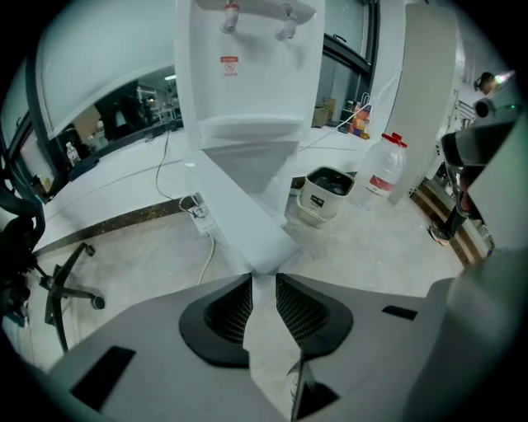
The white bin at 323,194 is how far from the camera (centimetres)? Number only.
45.4
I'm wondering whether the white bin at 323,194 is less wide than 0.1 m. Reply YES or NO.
NO
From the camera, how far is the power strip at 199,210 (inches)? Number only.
23.5
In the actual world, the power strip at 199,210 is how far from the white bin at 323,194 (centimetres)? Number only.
58.5
